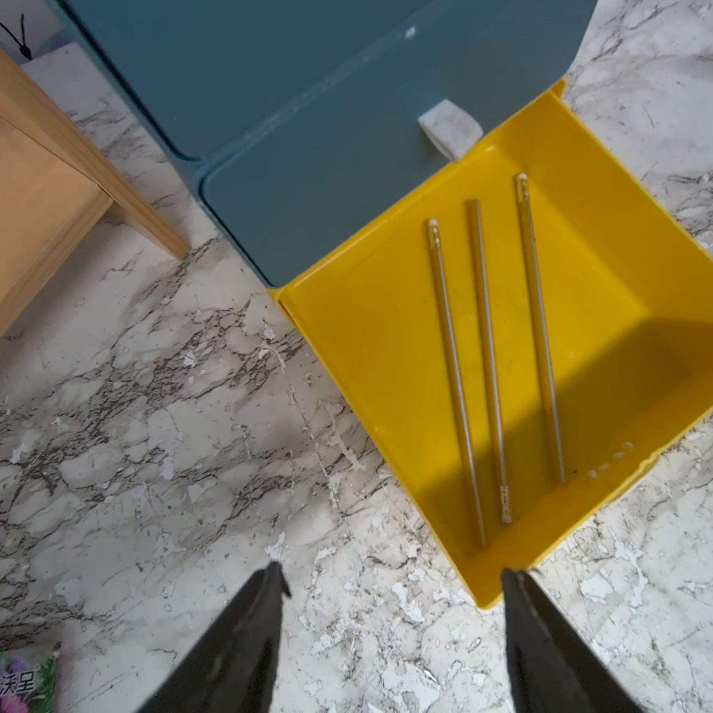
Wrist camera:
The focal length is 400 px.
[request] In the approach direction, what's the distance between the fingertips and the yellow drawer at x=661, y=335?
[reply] 0.166 m.
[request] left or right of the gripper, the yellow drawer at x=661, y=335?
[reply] Right.
